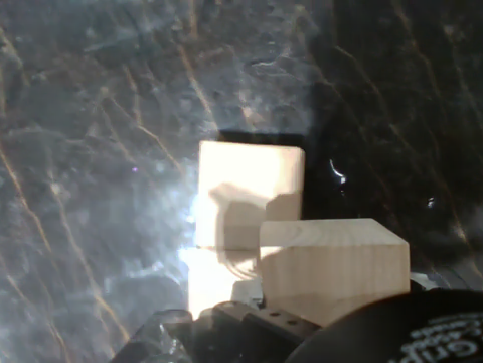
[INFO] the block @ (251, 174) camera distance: 262 mm
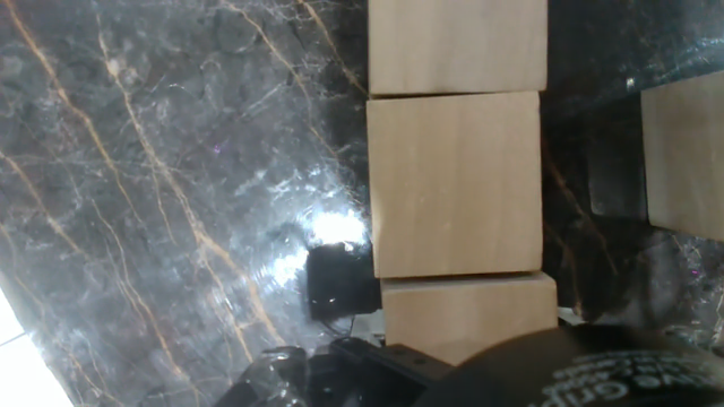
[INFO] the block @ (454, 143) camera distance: 170 mm
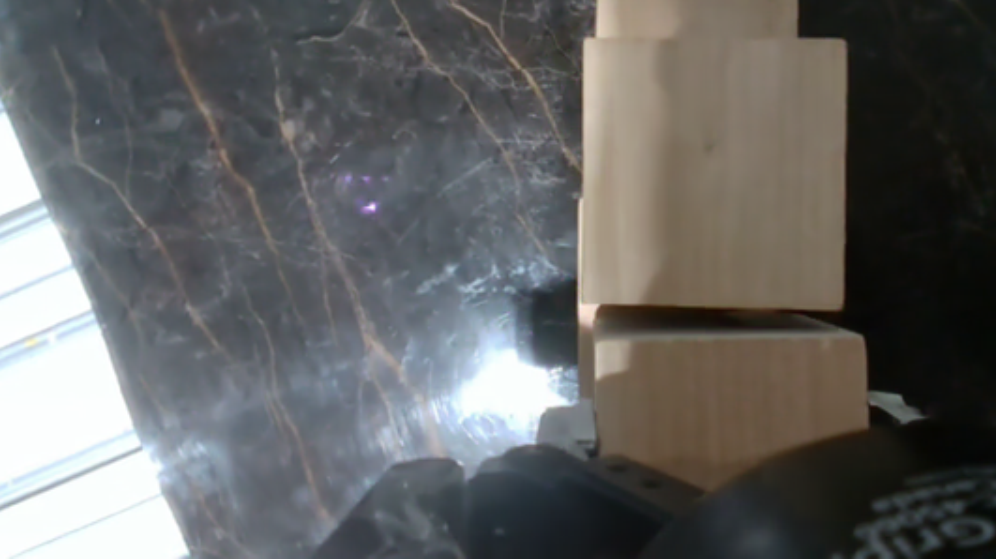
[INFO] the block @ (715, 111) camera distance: 188 mm
